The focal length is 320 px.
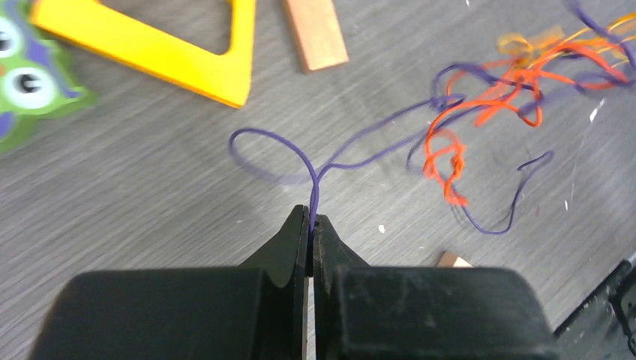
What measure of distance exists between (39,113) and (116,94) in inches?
1.35

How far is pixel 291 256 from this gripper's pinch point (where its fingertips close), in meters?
0.058

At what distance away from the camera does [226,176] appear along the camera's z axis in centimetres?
18.6

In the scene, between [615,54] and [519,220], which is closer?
[519,220]

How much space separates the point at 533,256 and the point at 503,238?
40mm

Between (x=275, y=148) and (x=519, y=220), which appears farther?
(x=519, y=220)

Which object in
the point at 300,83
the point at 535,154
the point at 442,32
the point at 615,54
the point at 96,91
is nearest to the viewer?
the point at 96,91

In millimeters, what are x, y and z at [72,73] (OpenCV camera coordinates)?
(-120, -53, 157)

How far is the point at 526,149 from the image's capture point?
263mm

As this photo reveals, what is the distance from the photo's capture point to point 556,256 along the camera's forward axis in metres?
0.285

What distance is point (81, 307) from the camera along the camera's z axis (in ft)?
0.103

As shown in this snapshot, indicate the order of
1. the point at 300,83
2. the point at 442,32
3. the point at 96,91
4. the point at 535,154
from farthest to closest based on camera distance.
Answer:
the point at 535,154 → the point at 442,32 → the point at 300,83 → the point at 96,91

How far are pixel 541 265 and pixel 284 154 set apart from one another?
248 mm

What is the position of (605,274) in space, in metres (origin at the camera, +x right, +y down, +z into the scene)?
(0.279, 0.091, 0.311)

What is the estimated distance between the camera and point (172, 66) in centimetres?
15.8

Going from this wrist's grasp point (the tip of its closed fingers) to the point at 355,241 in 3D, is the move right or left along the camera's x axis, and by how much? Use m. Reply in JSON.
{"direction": "right", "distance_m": 0.028}

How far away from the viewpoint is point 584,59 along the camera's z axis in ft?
0.906

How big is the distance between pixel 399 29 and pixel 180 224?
18.5 cm

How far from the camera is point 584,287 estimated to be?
0.302 metres

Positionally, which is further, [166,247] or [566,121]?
[566,121]

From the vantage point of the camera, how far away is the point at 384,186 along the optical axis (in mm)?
221

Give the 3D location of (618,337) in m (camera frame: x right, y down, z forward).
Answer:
(0.301, 0.157, 0.323)

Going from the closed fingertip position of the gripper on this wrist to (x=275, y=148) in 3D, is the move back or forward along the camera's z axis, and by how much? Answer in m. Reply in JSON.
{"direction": "forward", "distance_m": 0.045}

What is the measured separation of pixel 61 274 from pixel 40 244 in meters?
0.018

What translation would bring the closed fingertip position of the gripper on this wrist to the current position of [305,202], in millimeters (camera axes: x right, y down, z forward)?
(-5, -4, 55)

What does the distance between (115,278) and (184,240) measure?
0.160m

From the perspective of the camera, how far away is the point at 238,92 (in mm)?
169
